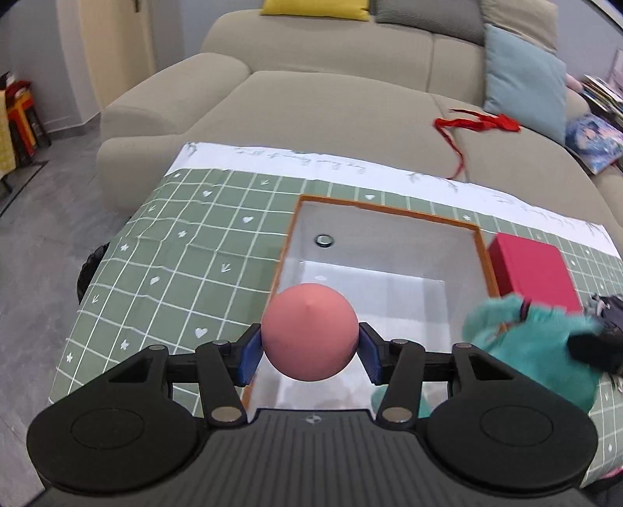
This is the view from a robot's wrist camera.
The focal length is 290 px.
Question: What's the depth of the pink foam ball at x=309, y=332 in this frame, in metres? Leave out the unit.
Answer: 0.123

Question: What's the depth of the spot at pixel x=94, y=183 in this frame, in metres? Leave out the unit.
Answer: 1.175

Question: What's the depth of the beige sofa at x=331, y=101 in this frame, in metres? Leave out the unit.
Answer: 0.769

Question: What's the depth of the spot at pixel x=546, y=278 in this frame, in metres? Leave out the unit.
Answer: 0.256

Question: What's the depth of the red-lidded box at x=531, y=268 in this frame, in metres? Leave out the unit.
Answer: 0.263

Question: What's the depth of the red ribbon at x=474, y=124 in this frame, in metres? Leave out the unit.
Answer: 0.713

